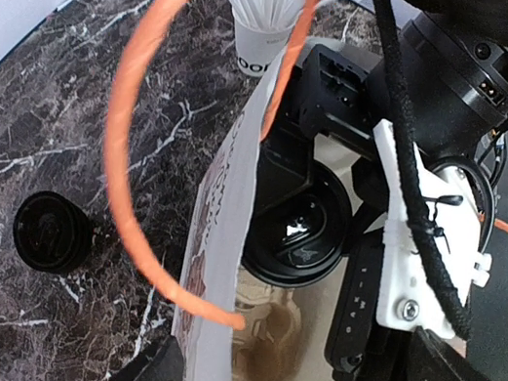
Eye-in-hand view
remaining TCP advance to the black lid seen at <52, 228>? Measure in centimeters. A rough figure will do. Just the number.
20
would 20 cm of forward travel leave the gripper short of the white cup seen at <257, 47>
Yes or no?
Yes
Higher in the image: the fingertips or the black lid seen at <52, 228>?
The black lid seen at <52, 228>
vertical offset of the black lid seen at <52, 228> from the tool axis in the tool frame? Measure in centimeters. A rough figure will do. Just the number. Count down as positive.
9
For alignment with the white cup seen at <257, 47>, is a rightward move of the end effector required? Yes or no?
No
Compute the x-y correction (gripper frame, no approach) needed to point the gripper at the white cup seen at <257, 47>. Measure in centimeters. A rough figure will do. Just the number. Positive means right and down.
(-4, -7)
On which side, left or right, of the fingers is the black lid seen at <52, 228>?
left
